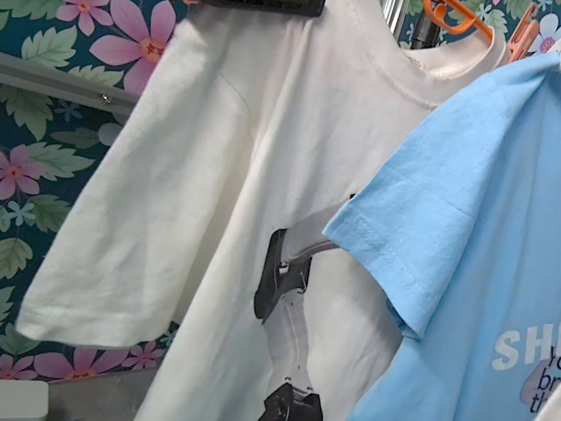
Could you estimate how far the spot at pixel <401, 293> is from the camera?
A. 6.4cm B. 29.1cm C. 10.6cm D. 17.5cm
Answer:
B. 29.1cm
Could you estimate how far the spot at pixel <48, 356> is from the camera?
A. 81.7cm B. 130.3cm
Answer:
A. 81.7cm
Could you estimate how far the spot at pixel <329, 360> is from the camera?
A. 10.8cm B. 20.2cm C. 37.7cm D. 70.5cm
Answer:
C. 37.7cm
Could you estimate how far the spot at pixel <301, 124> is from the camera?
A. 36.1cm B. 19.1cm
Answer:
A. 36.1cm
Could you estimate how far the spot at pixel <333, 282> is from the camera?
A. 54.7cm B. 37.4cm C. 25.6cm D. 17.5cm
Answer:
B. 37.4cm
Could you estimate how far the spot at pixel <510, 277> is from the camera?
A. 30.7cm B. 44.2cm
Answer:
A. 30.7cm
